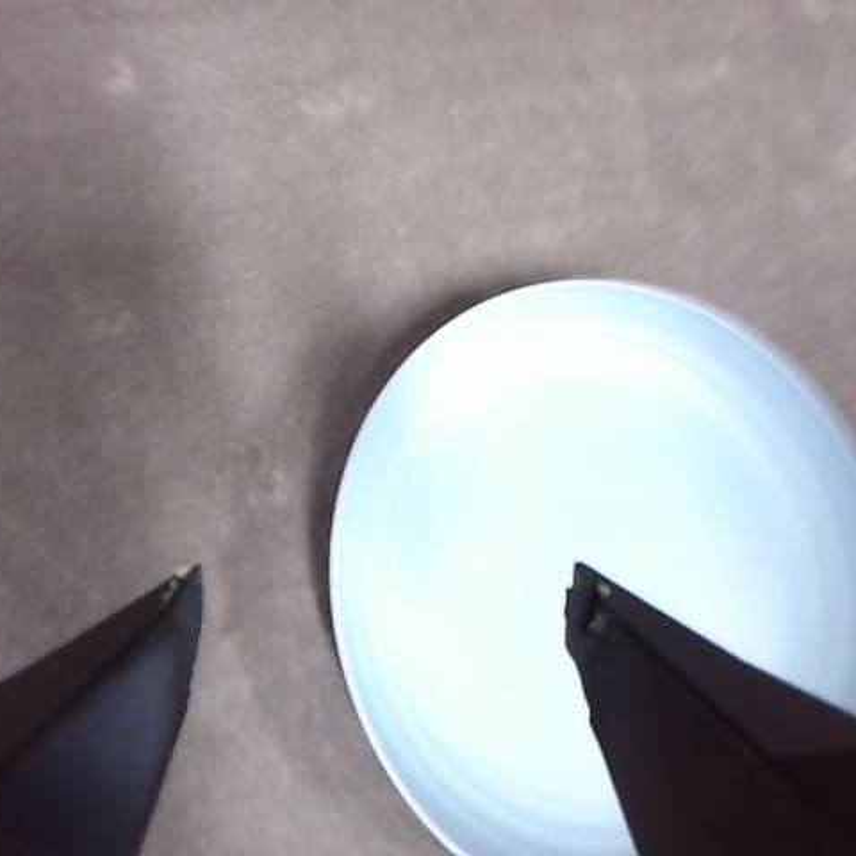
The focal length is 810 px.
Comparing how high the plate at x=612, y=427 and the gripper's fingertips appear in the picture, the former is higher.
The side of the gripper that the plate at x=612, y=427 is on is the right.
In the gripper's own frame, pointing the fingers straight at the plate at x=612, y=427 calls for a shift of 3.2 in to the right and 1.2 in down.
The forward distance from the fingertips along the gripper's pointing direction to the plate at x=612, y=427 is 6.3 in.
